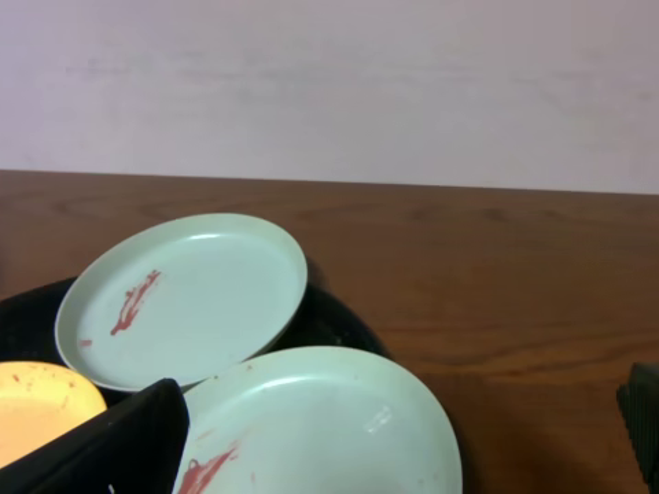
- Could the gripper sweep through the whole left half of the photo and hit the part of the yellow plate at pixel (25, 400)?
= yes
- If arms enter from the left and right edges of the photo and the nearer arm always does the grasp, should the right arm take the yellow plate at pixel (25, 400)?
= no
